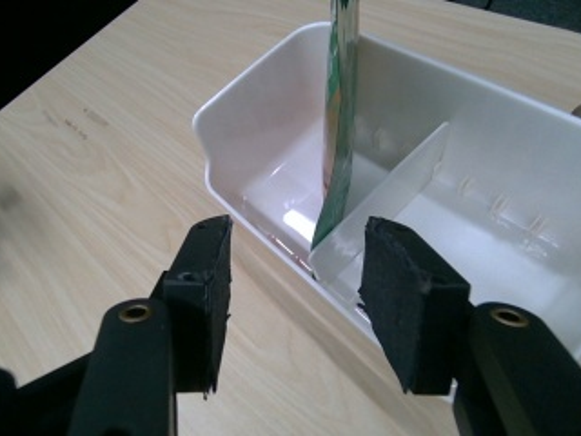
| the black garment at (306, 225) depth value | no black garment visible |
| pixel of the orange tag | not in the image |
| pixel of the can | not in view |
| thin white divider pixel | (393, 195) |
